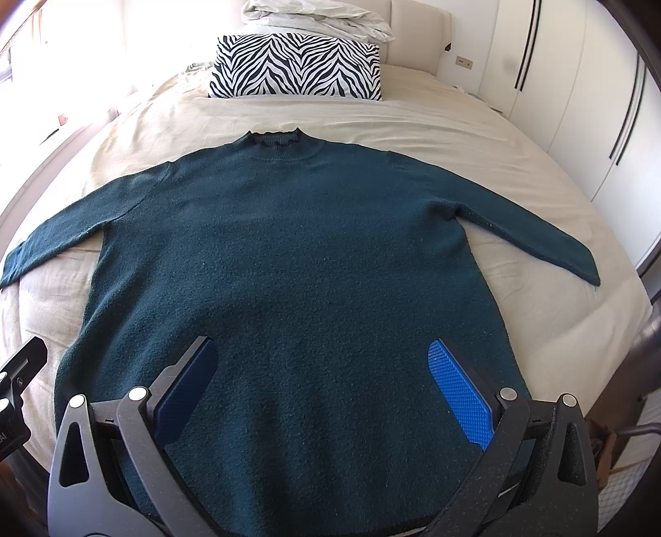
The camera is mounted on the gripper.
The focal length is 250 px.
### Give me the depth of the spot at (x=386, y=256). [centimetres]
Approx. 31.7 cm.

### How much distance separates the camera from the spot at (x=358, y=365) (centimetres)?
Approx. 23.2 cm.

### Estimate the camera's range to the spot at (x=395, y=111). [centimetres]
Approx. 65.5 cm.

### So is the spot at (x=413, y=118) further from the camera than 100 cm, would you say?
No.

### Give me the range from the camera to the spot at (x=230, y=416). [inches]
Approx. 7.3 in.

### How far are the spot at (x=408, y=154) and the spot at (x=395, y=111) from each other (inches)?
Approx. 11.4 in.

